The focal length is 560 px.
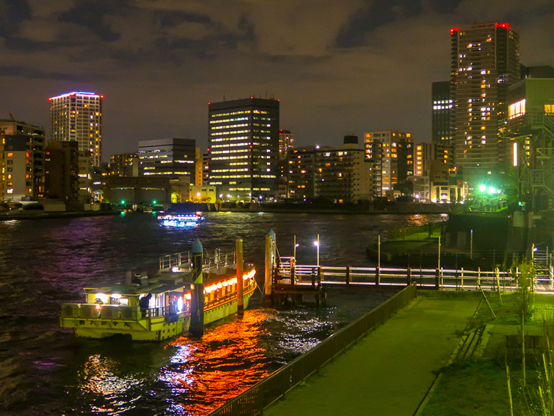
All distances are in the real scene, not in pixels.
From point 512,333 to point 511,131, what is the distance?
44813mm

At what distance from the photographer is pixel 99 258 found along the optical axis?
71.0 metres

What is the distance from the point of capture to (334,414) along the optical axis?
1284 cm

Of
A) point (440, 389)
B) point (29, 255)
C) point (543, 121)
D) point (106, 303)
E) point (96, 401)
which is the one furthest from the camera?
point (29, 255)

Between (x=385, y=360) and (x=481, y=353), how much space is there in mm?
2783

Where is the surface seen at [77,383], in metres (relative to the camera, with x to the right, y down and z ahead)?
(-7.95, 6.98, 22.42)

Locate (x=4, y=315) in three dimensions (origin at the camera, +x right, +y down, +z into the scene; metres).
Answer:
(-17.35, 6.81, 35.75)

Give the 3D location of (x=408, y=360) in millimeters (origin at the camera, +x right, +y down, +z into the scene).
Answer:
(4001, 4610, 17031)

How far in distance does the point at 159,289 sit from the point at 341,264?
36202 mm

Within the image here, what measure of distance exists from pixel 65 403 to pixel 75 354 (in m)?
6.24

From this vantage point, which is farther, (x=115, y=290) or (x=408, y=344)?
(x=115, y=290)

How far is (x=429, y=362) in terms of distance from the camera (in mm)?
16797

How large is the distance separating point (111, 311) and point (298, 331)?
32.3ft

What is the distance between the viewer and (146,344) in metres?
27.3

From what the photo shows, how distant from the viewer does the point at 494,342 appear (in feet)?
51.2

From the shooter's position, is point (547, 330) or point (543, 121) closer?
point (547, 330)

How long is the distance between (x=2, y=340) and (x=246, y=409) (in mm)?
22481

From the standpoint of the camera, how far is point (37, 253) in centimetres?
7531

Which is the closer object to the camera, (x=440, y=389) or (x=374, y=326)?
(x=440, y=389)

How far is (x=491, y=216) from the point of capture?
56969 mm

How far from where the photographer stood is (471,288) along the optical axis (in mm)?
32188

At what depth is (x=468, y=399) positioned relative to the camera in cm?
1301

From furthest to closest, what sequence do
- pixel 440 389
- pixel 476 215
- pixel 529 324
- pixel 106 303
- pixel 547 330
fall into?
pixel 476 215 > pixel 106 303 > pixel 529 324 > pixel 440 389 > pixel 547 330
